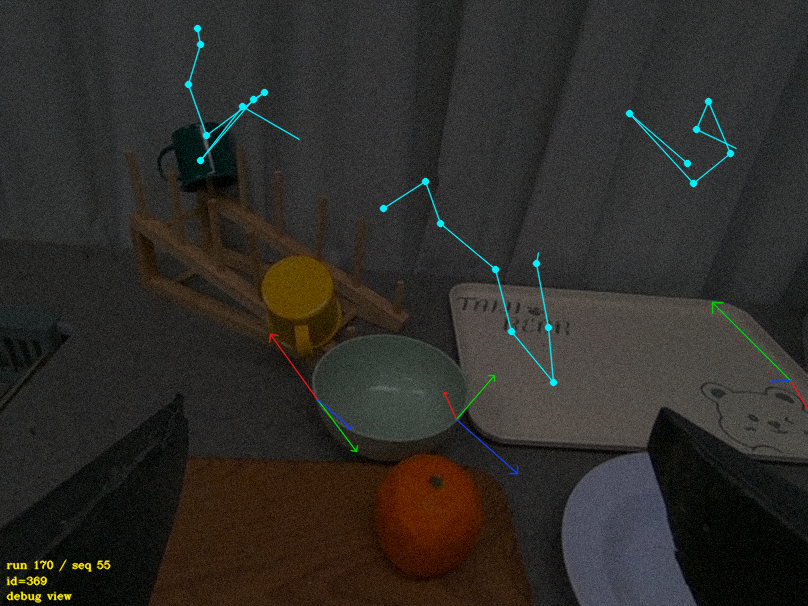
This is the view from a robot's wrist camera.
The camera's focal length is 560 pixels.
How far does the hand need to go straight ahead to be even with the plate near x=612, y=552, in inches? 7.2 inches.
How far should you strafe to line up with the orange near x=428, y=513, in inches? Right 1.2 inches.
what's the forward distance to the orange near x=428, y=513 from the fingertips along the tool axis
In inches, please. 6.5 inches.
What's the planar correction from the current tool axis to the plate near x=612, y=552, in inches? Right 6.7 inches; down 10.9 inches.
